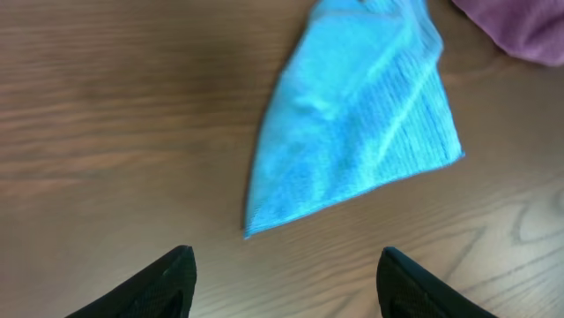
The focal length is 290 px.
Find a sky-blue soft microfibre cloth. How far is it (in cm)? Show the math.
Position in the image: (359, 132)
Edge pixels: (305, 33), (363, 193)
Size in the image = √((363 - 305)² + (193 - 33)²) = 170 px
Actual size ≈ 17.6 cm
Depth = focal length × actual size / size in the image = 290 × 17.6 / 170 = 30.0 cm
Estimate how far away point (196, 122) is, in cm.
27.0
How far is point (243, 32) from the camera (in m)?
0.299
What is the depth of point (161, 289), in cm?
7.1
